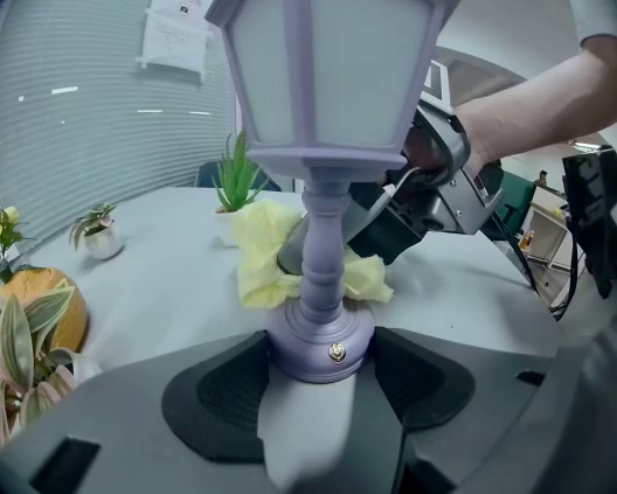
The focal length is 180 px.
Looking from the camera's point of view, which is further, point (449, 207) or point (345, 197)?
point (449, 207)

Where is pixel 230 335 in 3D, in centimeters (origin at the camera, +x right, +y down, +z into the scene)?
(-5.6, 6.3, 11.4)

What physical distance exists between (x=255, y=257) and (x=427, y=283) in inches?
6.45

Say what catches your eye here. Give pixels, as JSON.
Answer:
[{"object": "lamp", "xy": [333, 61]}]

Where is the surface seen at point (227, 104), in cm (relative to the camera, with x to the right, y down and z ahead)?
(-47.5, -80.0, 79.2)

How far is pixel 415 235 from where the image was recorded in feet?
0.41

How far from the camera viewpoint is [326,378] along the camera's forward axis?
86mm

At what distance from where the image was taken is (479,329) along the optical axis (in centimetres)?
10.1

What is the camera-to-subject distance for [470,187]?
0.09m

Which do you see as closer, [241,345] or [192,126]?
[241,345]

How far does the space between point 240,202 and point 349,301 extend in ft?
0.52

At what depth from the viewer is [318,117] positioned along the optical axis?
0.122 ft

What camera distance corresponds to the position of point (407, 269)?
0.576 ft

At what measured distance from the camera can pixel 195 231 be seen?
0.25 metres

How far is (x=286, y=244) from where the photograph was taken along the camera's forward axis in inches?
4.12

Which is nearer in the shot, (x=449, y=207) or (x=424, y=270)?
(x=449, y=207)

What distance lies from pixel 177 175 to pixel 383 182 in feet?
2.95

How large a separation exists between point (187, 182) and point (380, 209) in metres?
0.93
